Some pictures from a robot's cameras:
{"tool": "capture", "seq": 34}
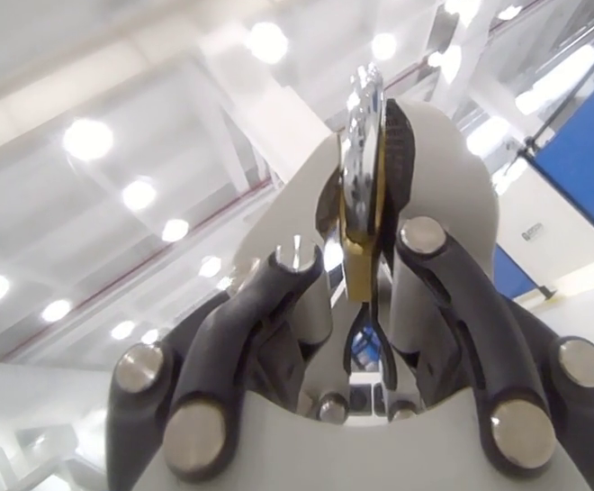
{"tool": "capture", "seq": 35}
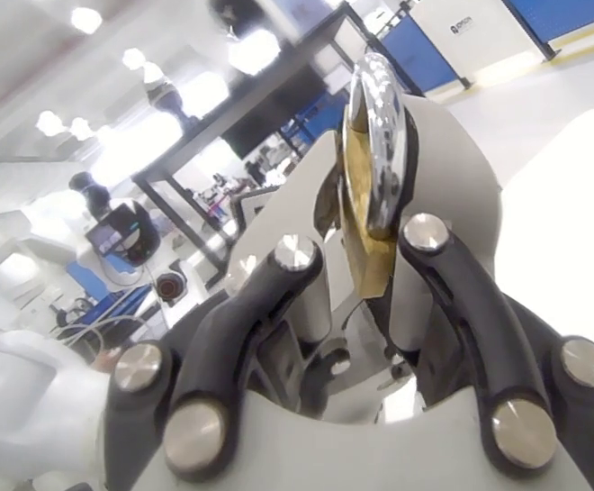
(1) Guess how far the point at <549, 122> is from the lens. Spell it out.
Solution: Two hundred eleven centimetres.
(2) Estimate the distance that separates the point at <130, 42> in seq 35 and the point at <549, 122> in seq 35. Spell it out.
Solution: Five hundred one centimetres.
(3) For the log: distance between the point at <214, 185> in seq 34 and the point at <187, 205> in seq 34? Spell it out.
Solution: Forty centimetres.
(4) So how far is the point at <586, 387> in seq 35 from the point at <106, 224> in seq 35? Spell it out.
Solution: Two hundred fifty-five centimetres.
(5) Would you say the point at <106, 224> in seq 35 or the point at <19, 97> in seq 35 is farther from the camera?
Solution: The point at <19, 97> in seq 35.
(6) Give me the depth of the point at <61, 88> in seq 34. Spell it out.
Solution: Three hundred eleven centimetres.
